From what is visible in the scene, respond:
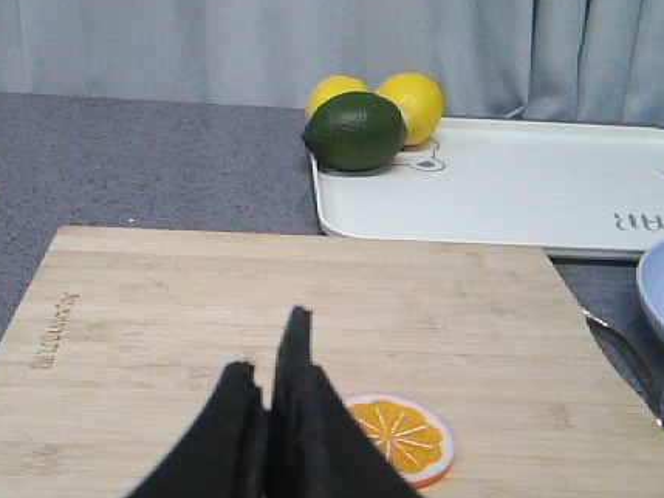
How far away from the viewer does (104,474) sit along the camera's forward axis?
1.036 feet

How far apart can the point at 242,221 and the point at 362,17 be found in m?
0.313

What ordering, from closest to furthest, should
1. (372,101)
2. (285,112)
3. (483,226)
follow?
(483,226)
(372,101)
(285,112)

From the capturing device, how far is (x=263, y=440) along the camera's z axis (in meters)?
0.117

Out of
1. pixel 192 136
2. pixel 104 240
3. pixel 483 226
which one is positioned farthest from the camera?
pixel 192 136

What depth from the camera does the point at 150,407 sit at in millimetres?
353

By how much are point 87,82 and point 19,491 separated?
1.837 ft

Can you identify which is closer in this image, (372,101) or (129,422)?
(129,422)

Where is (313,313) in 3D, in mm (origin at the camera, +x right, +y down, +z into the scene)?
(-11, 37, 436)

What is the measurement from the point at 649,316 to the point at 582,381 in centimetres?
7.9

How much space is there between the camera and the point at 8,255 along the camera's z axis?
49.3cm

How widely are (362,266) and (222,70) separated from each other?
38.3cm

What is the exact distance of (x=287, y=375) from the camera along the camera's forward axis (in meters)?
0.119

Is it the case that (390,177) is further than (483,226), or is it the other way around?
(390,177)

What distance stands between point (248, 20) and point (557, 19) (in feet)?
1.021

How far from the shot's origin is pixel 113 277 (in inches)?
17.67

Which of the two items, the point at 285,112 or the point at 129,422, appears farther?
the point at 285,112

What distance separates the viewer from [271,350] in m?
0.402

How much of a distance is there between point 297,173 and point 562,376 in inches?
12.43

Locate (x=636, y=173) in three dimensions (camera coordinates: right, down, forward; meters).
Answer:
(0.273, -0.068, 0.707)

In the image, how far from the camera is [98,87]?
0.780 metres

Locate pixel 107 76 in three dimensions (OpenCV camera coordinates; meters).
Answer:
(-0.233, -0.179, 0.775)

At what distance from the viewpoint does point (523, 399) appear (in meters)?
0.387
